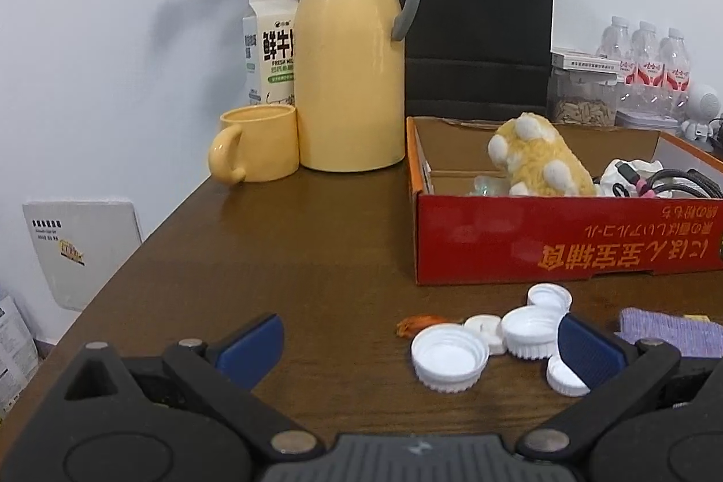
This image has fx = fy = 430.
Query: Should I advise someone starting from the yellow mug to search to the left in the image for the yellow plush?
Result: no
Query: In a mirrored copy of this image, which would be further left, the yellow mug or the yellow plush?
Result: the yellow plush
